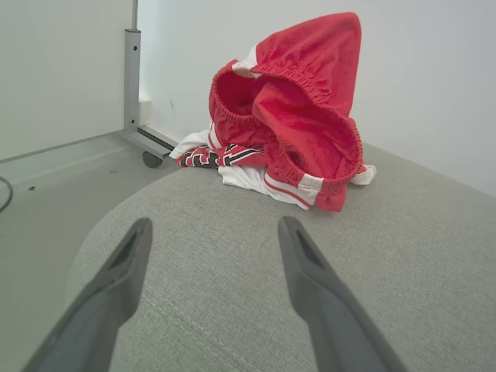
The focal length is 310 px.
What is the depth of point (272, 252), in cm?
27.4
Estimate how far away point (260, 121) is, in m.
0.308
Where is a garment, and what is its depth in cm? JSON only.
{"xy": [282, 131], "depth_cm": 27.6}
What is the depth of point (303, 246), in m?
0.091
